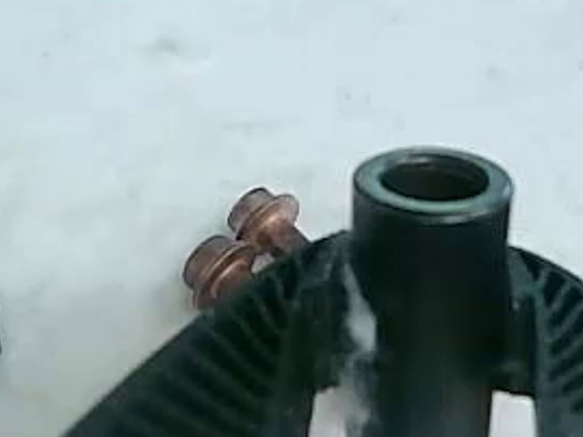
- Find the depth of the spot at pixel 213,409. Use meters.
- 0.103 meters.
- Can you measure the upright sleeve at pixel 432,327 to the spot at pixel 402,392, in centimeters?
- 1.0 centimeters.
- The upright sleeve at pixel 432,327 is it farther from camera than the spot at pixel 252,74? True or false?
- False.
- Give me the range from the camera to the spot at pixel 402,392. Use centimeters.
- 12.8 centimeters.
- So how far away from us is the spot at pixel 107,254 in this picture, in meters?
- 0.270 meters.
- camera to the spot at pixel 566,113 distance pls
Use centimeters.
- 31.8 centimeters.
